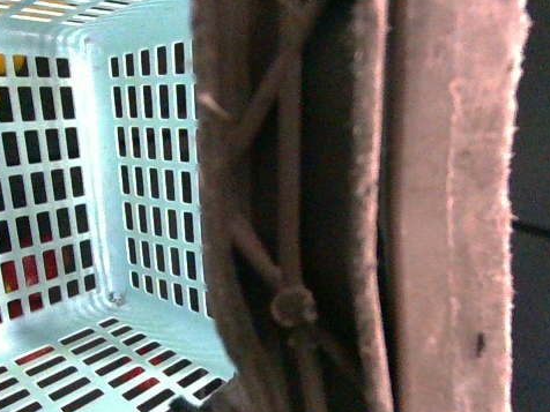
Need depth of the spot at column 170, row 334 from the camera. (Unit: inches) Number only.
13
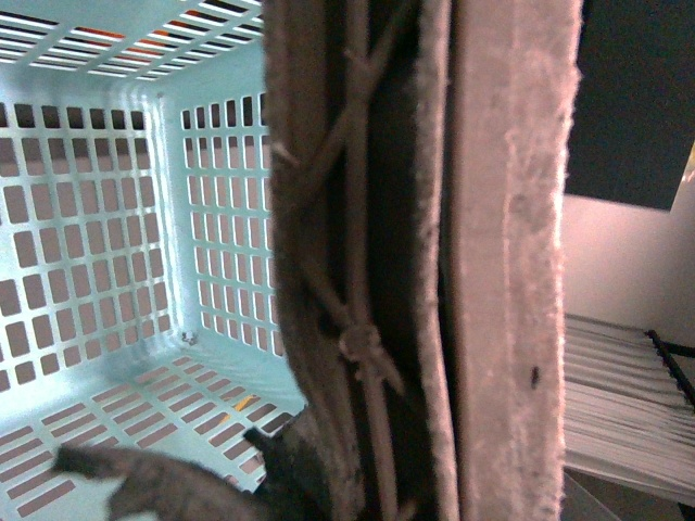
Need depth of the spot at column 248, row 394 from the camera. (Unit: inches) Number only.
12
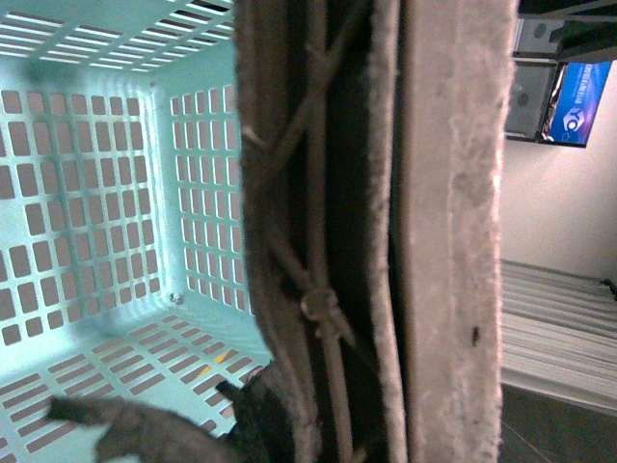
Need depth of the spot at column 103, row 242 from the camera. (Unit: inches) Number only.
12
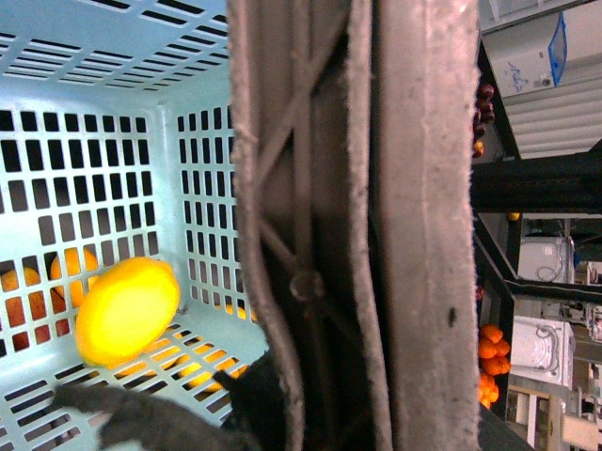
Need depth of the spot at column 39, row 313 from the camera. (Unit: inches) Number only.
12
